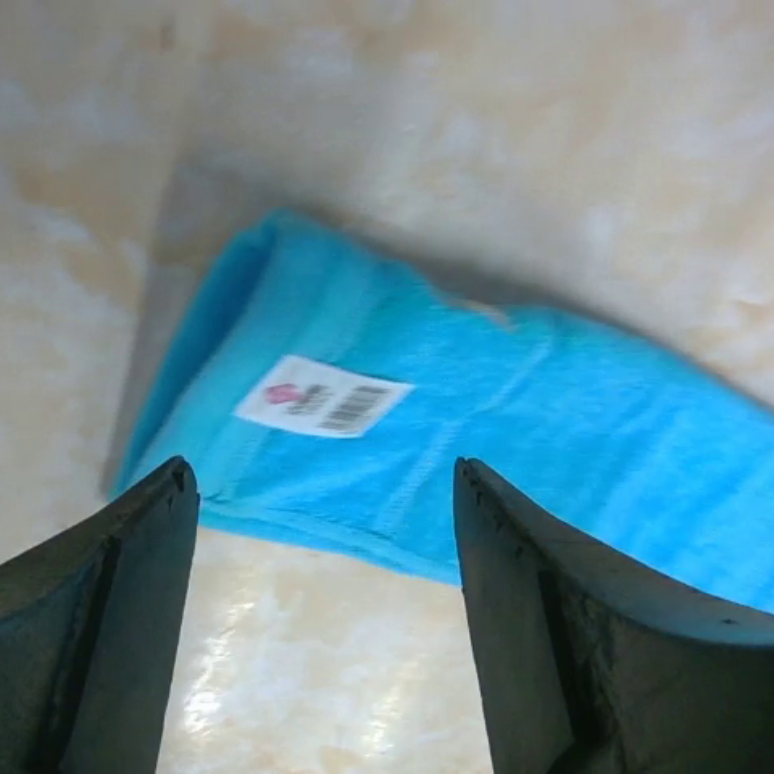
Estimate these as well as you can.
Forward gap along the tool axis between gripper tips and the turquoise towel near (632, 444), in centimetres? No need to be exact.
8 cm

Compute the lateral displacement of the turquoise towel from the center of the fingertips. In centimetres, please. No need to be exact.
right: 12 cm

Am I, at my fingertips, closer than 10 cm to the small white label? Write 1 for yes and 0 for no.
1

